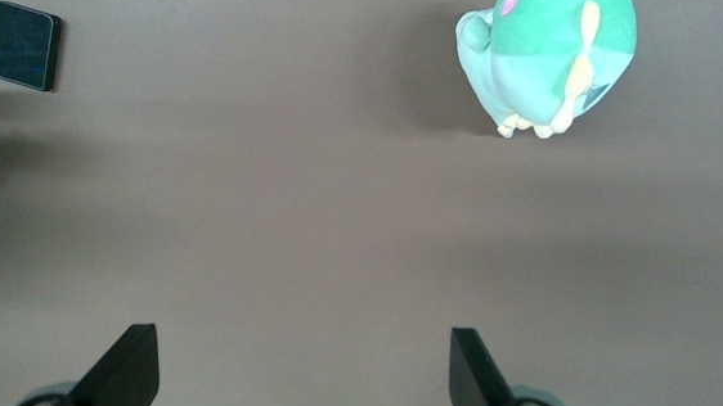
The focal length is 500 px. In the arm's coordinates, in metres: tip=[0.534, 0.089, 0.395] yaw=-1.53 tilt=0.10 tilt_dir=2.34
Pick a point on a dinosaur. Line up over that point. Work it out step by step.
Dinosaur: pixel (549, 43)
Going straight down, the gripper lands at: (355, 147)
Gap right in the picture ≈ 0.144 m
Gap up in the picture ≈ 0.103 m
Picture right, in the arm's axes = (cos(yaw), sin(yaw)) = (cos(-1.53), sin(-1.53)) = (0.041, -0.999)
Picture up, in the arm's axes = (-sin(yaw), cos(yaw)) = (0.999, 0.041)
Move = gap right · picture right + gap up · picture up = 0.144 · (0.041, -0.999) + 0.103 · (0.999, 0.041) = (0.109, -0.140) m
Goal = tip + move = (0.534, 0.089) + (0.109, -0.140) = (0.643, -0.051) m
Length of the move = √(0.109² + (-0.140)²) = 0.177 m
Lined up before moving (within 0.02 m)? 0.177 ≥ 0.02, so no
